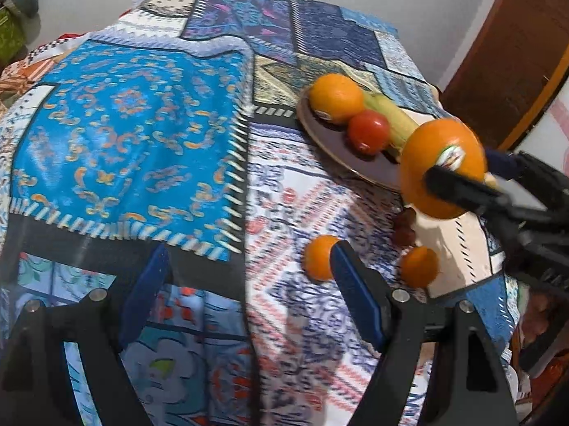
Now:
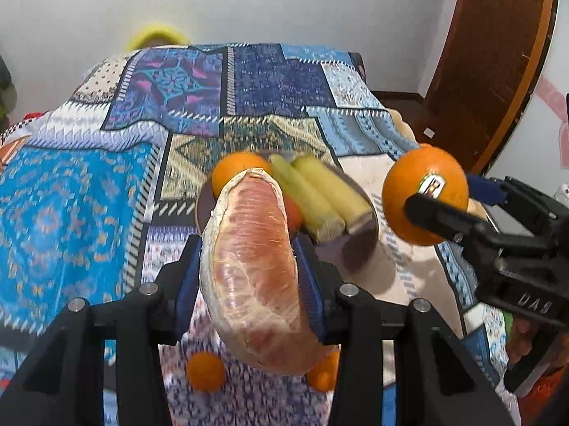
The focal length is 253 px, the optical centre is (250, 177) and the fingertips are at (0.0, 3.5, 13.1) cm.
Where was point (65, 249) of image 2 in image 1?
[155, 130]
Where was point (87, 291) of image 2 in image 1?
[177, 179]
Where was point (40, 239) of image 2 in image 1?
[120, 119]
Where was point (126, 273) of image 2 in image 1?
[233, 159]
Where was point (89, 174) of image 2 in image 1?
[179, 68]
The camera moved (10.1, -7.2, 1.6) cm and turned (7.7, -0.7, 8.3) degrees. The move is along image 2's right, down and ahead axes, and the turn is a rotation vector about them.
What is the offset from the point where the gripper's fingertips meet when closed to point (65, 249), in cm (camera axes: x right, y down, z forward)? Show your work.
Same point in image 1: (155, 130)
Lens distortion: too large to triangulate
Depth by eye ~ 19.3 cm
Right of the camera ~ -18.3 cm
Down from the camera ~ 7.1 cm
From the fingertips = (right, down, depth) - fingertips = (-18.3, 7.1, 19.3) - (0.0, 3.5, 13.1) = (-18.3, 3.6, 6.2) cm
Between the fingers? no
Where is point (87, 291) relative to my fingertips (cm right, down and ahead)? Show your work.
Same point in image 1: (177, 179)
Lens distortion: too large to triangulate
Depth by eye ~ 18.3 cm
Right of the camera ~ -15.4 cm
Down from the camera ~ 10.7 cm
From the fingertips = (right, down, depth) - fingertips = (-15.4, 10.7, 18.3) - (0.0, 3.5, 13.1) = (-15.4, 7.2, 5.2) cm
Between the fingers? no
